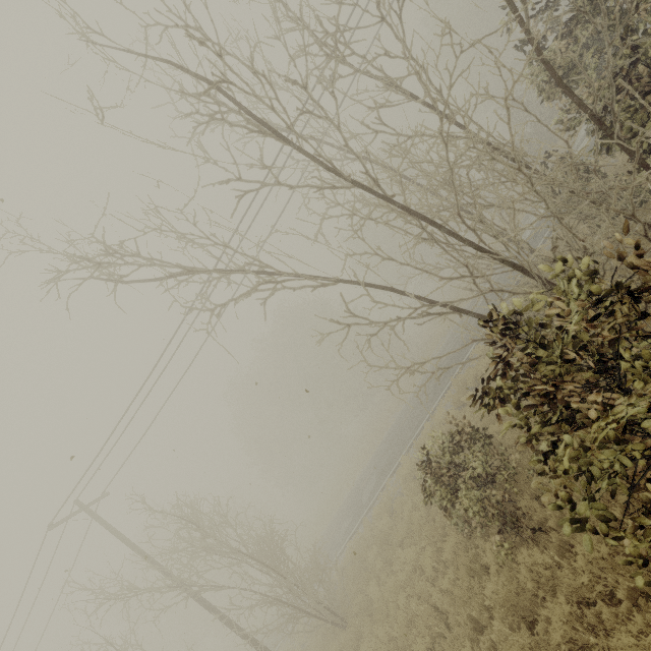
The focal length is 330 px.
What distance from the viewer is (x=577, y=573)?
5391 millimetres

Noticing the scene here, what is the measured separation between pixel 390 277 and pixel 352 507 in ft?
110

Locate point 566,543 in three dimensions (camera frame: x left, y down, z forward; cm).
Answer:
(-442, 401, 598)

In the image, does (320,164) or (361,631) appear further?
(361,631)

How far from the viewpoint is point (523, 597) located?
18.5 feet

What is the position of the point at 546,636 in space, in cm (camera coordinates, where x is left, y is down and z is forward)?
(-359, 504, 528)

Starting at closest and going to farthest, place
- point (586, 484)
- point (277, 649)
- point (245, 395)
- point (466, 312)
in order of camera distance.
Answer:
1. point (586, 484)
2. point (466, 312)
3. point (277, 649)
4. point (245, 395)

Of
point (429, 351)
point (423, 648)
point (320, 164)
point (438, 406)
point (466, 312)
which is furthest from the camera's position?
point (429, 351)

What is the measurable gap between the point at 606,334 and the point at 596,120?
4.02m

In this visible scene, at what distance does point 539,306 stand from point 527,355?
72cm

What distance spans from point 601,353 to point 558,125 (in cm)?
3169

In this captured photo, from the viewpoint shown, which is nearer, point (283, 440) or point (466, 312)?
point (466, 312)

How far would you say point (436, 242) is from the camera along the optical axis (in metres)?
5.95

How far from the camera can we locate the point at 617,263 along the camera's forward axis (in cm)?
905

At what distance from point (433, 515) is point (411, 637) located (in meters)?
3.33

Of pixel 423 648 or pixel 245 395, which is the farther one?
pixel 245 395

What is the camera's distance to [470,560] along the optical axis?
7.61 m

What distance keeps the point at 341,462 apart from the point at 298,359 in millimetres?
14075

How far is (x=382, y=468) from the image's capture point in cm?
1964

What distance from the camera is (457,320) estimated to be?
79.3 feet

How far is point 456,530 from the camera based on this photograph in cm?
889
